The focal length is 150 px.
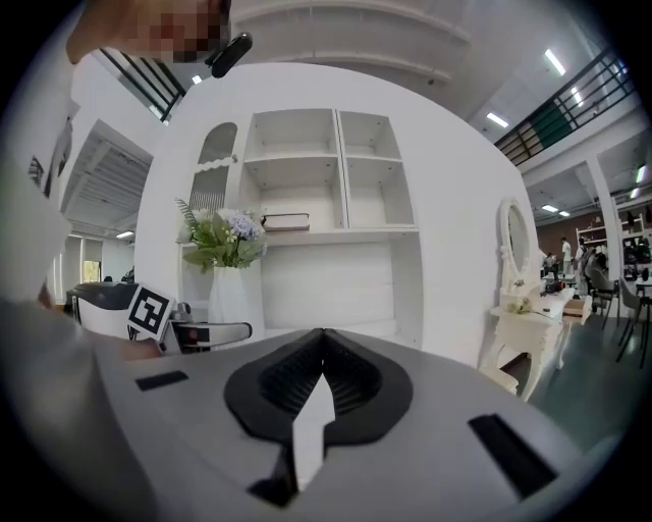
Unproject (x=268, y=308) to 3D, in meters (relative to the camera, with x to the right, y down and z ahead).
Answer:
(-0.306, 0.269, 0.749)

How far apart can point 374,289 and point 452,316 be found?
1.761ft

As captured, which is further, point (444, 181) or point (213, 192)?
point (444, 181)

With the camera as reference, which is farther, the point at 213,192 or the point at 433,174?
the point at 433,174

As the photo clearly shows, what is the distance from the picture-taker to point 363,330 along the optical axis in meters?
0.754

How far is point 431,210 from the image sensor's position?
78.7 cm

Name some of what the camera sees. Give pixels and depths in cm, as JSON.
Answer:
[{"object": "flowers", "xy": [221, 236], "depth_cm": 23.7}]

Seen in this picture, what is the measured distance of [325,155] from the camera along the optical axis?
1.835ft

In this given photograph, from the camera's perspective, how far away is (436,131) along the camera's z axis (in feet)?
2.844

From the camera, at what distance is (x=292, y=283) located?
2.516 ft

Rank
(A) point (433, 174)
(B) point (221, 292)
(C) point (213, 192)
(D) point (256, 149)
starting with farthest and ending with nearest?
(A) point (433, 174), (D) point (256, 149), (C) point (213, 192), (B) point (221, 292)

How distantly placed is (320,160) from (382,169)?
0.970ft

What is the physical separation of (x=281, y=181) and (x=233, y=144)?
0.941ft

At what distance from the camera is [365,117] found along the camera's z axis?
2.032 ft

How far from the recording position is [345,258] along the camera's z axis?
2.605 ft

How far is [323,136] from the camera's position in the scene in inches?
29.78

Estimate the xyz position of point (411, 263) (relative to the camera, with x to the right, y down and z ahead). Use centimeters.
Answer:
(37.1, 3.0, 63.3)

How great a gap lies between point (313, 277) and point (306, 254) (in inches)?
4.94
